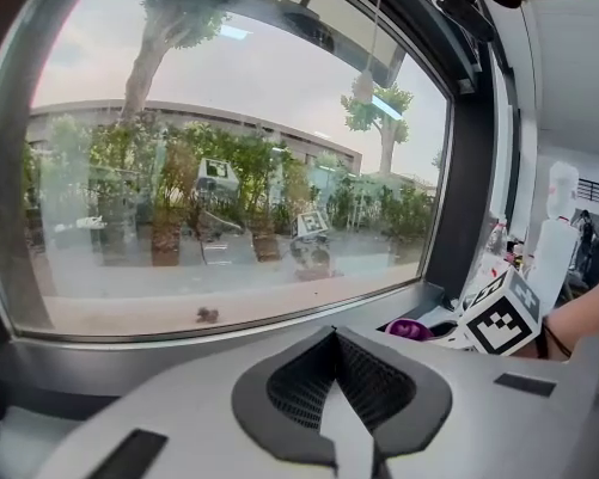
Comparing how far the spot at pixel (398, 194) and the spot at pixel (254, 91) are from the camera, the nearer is the spot at pixel (254, 91).
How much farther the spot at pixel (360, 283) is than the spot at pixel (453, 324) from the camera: 16.2 cm.
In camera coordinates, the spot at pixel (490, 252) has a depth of 48.3 cm.
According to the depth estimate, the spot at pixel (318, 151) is 25.2 cm from the camera.
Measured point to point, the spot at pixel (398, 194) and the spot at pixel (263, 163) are 28.6 cm apart.
